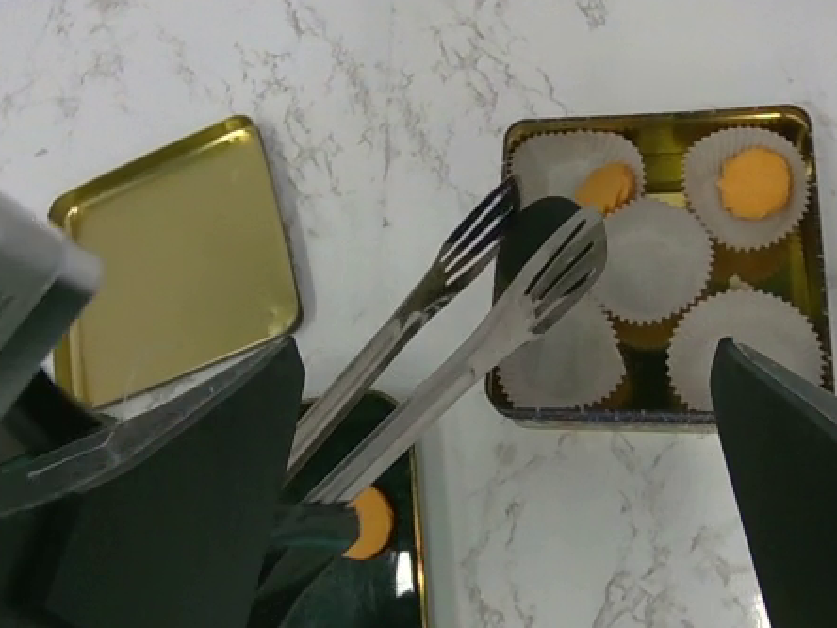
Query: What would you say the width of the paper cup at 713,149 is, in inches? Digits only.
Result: 2.6
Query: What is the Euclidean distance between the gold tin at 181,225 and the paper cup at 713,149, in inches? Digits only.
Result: 14.5
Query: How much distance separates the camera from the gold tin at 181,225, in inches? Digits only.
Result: 20.6
